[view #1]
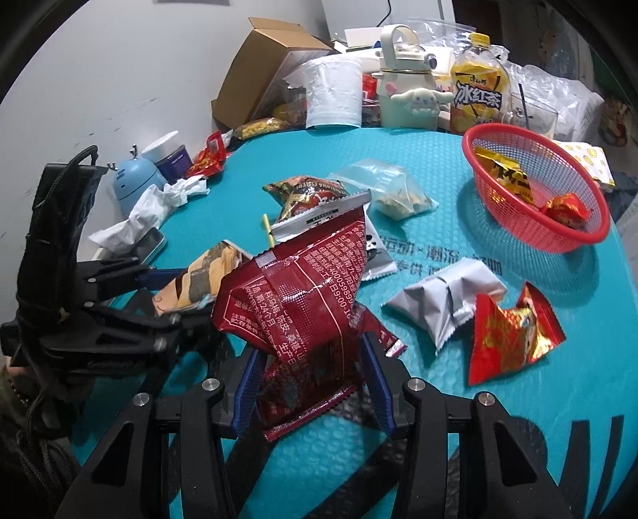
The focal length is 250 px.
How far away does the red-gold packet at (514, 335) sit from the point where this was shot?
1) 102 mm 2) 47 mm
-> 1)
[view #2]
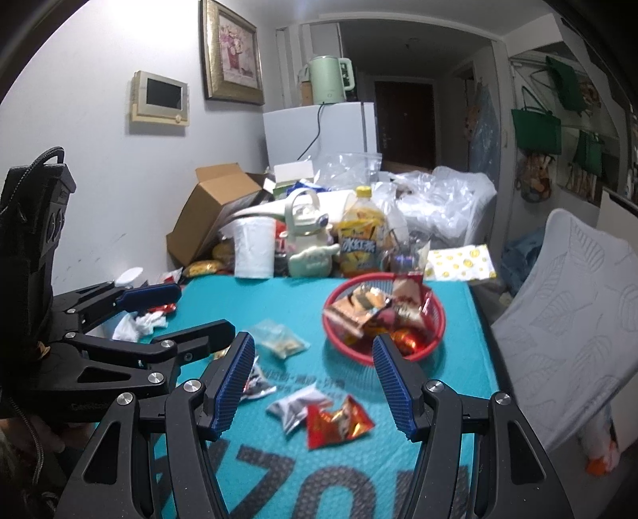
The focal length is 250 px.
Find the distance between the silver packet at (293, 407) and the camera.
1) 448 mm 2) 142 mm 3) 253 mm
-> 3)
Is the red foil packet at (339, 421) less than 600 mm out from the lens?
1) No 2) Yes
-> 2)
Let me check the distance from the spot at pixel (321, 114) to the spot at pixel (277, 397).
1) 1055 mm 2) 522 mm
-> 1)
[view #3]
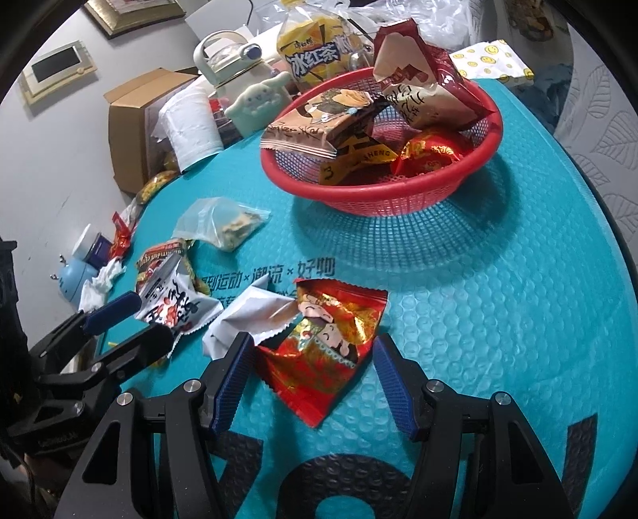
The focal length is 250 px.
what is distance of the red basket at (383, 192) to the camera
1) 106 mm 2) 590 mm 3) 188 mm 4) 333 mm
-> 1)
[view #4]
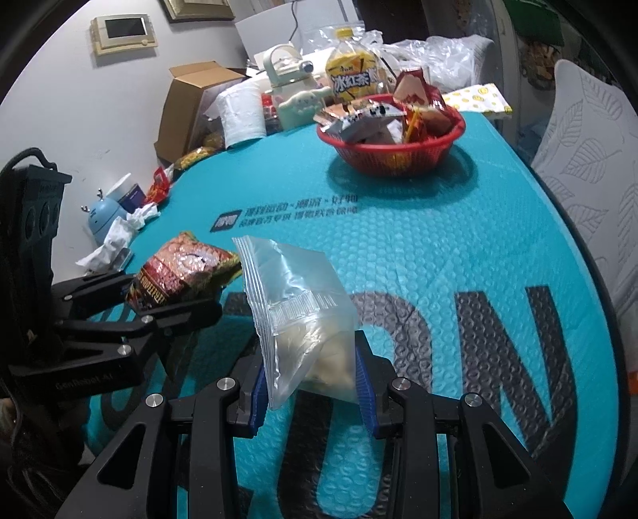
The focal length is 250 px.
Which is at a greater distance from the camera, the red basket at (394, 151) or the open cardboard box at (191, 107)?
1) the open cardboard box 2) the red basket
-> 1)
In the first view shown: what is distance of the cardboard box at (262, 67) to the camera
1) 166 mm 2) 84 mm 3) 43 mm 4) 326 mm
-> 4)
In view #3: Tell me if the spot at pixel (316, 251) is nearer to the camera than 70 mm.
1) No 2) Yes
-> 1)
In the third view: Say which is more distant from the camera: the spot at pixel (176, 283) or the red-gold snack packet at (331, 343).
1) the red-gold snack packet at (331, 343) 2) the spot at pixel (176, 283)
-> 2)
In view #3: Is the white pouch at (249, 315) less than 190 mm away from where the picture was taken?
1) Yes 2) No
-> 1)
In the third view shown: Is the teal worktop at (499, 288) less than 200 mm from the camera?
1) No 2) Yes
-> 2)
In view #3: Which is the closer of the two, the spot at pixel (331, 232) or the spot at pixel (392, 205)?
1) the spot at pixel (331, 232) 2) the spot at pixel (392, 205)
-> 2)
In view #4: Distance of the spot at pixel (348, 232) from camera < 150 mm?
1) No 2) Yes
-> 1)
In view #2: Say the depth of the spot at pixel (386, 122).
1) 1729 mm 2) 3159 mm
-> 2)
